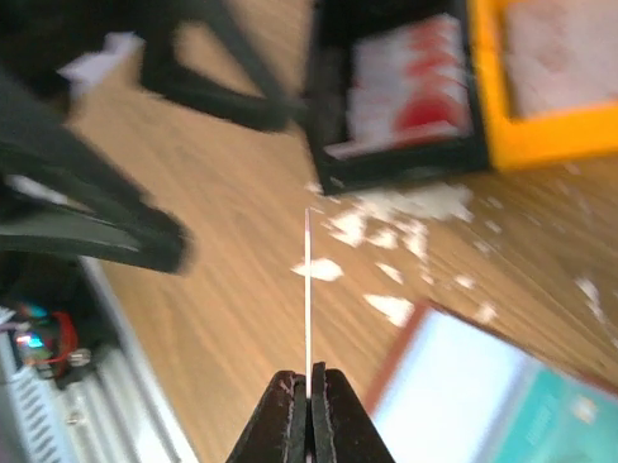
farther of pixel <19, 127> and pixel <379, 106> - pixel <379, 106>
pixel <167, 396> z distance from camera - 0.38 m
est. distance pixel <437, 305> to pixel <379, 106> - 0.17 m
